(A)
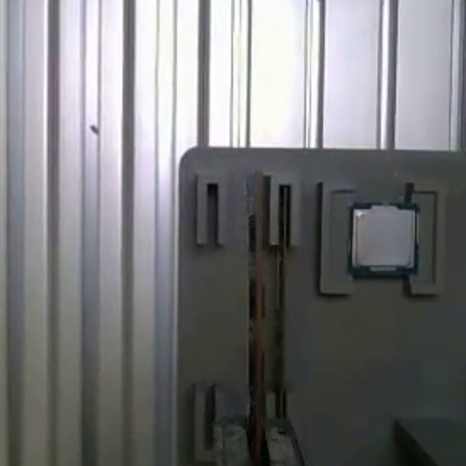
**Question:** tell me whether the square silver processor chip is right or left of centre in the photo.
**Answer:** Right.

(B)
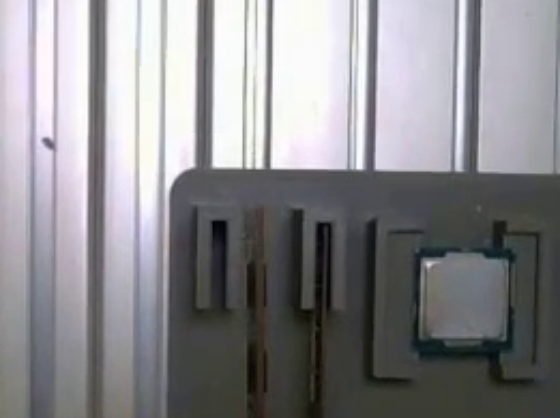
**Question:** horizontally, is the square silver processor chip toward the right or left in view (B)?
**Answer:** Right.

